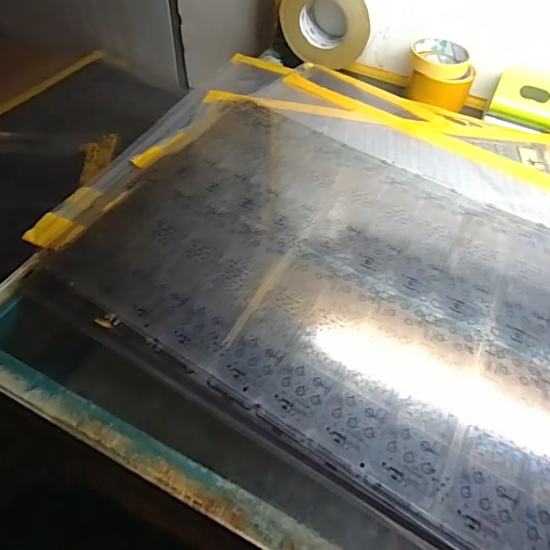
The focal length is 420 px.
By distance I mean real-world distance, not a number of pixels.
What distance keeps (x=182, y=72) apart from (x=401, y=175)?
68.3cm

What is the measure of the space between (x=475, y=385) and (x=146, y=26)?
99.5 centimetres

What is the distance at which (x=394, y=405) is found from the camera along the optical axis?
33.8 centimetres

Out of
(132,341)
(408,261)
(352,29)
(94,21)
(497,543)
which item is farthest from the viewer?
(94,21)

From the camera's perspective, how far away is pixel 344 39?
603 mm

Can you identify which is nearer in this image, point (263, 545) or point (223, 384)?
point (263, 545)

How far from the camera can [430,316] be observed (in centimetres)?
38.2

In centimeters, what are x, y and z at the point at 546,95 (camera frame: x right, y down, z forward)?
(37.4, -24.7, 53.8)

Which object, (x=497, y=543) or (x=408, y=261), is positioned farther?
(x=408, y=261)

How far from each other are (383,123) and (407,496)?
1.443 feet

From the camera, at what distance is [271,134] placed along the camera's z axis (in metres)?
0.524

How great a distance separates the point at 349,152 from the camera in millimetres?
518

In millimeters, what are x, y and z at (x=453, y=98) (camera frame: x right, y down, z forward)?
(260, -256, 572)

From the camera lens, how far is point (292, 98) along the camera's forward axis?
57.4 cm

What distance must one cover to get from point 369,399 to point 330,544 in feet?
0.312

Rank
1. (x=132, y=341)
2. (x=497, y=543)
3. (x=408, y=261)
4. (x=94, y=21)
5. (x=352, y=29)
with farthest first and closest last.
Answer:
1. (x=94, y=21)
2. (x=352, y=29)
3. (x=408, y=261)
4. (x=132, y=341)
5. (x=497, y=543)

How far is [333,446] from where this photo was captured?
1.073ft

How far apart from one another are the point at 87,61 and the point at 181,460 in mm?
1057

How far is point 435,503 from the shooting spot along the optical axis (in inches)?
12.15

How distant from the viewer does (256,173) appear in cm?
48.5

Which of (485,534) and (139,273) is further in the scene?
(139,273)

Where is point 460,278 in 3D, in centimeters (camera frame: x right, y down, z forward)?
(18.1, 0.1, 40.9)

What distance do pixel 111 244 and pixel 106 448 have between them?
182 mm
